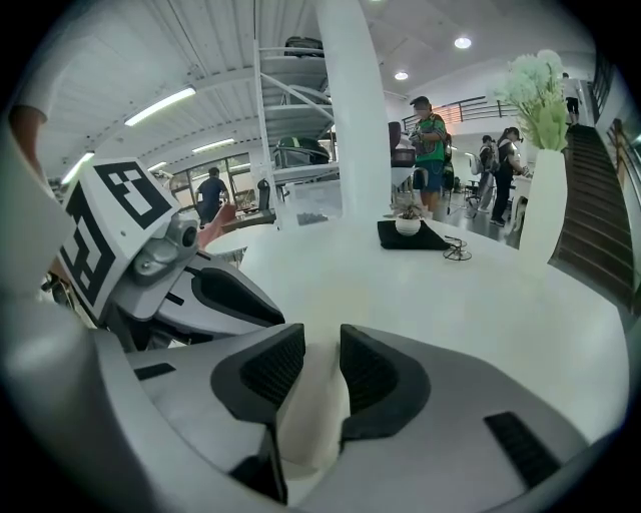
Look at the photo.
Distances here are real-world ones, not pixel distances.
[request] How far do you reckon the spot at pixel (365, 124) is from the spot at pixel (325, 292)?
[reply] 90.2 centimetres
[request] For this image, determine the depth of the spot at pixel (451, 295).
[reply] 15.9 centimetres
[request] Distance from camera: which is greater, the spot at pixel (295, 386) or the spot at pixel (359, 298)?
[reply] the spot at pixel (359, 298)
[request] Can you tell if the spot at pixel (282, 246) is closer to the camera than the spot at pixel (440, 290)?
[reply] no
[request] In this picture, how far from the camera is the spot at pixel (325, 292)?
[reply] 20.4 centimetres
